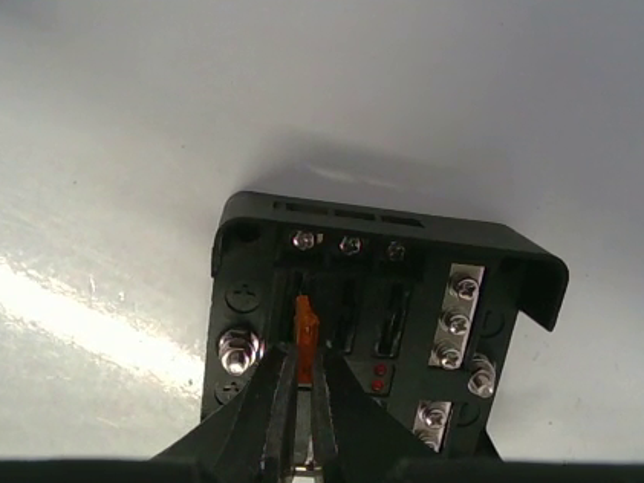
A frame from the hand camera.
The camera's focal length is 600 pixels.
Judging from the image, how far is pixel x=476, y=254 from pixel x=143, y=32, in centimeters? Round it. 10 cm
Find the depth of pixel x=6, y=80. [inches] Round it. 6 in
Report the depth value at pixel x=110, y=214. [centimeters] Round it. 17 cm
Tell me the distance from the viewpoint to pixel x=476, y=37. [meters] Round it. 0.16 m
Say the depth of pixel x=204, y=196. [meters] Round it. 0.17 m
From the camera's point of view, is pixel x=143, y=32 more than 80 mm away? Yes
